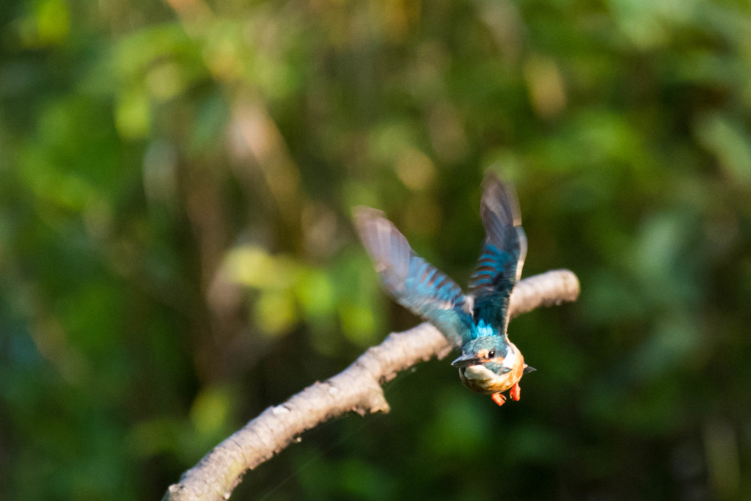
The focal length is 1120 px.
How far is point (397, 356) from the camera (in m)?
0.788
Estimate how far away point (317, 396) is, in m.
0.709
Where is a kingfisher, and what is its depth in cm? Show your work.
Pixel: (449, 298)
Edge pixels: (368, 207), (519, 397)
Size in pixels = sqrt((519 - 368)^2 + (397 - 207)^2) = 243 px
Physical size: about 14.5 cm
Distance from the camera = focal length * physical size / size in pixels = 1120 * 14.5 / 243 = 66.8 cm
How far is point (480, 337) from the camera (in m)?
0.659
